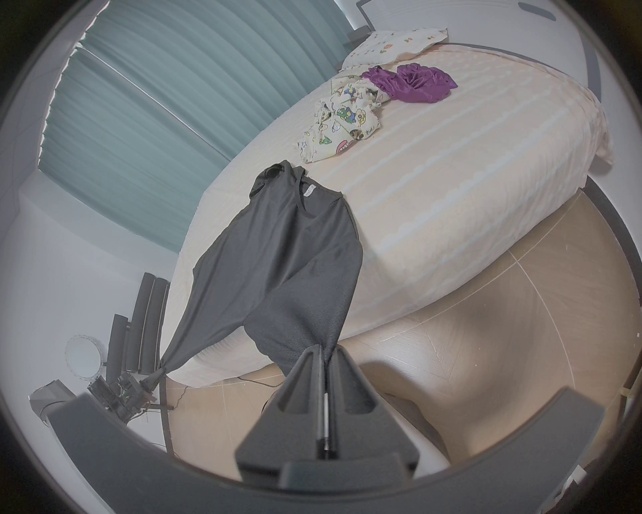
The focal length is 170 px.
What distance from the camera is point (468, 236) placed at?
20.1 cm

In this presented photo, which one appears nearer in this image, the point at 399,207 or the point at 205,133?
the point at 399,207

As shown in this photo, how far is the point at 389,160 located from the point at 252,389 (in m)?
1.107

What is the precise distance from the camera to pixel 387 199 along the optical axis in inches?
10.19

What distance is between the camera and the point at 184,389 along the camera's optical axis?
1131 millimetres

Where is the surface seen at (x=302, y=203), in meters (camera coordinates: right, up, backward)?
(-0.039, 0.116, -0.361)

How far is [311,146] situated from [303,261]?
34.4 centimetres

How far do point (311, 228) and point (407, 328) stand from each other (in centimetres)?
47.7

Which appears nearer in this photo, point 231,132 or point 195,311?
point 195,311

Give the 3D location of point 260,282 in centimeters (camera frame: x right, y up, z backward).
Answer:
(-10.9, -4.5, -30.2)

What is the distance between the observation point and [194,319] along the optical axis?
1.309ft

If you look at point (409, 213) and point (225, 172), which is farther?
point (225, 172)

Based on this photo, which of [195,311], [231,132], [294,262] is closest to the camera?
[294,262]

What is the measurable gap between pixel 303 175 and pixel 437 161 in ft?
0.989

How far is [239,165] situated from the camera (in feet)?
3.088

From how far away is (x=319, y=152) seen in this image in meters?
0.392

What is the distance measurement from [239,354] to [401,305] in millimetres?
376

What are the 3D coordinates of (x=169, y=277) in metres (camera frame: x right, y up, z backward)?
(-2.161, -0.279, -1.992)

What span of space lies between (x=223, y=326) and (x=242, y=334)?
1.71 inches

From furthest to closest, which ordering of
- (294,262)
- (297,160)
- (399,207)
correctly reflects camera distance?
(297,160)
(294,262)
(399,207)

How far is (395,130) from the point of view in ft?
1.035

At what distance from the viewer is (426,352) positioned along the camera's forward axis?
1.492 ft

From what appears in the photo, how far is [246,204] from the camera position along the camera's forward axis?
0.558 metres
